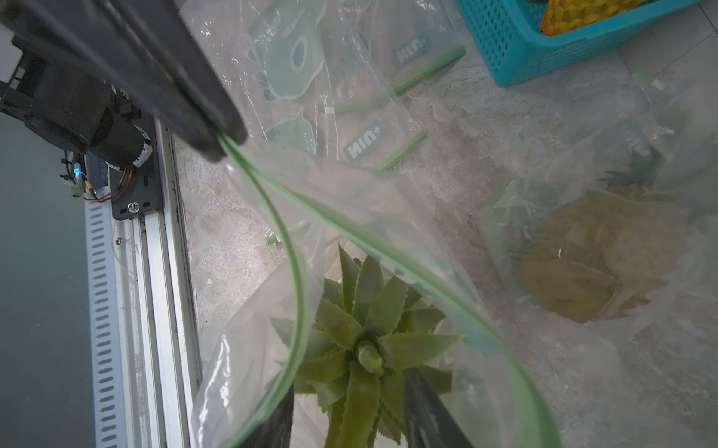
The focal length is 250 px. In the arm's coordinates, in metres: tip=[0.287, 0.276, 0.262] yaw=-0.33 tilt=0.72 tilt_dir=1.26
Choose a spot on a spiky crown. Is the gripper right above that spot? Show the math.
Spiky crown: pixel (365, 341)
Where the gripper would land: (350, 370)
Error right in the picture ≈ 0.007 m
Error up in the picture ≈ 0.012 m
Picture right, in the arm's axes = (cos(yaw), sin(yaw)) = (cos(-0.33), sin(-0.33)) = (0.946, -0.324)
Picture up, in the arm's axes = (-sin(yaw), cos(yaw)) = (0.324, 0.946)
Move = error right × picture right + error up × picture up = 0.007 × (0.946, -0.324) + 0.012 × (0.324, 0.946) = (0.011, 0.009) m
Goal = tip + move = (0.287, 0.276) + (0.011, 0.009) = (0.298, 0.285) m
Distance to move = √(0.011² + 0.009²) = 0.014 m
Lined up (within 0.02 m)? 0.014 < 0.02, so yes
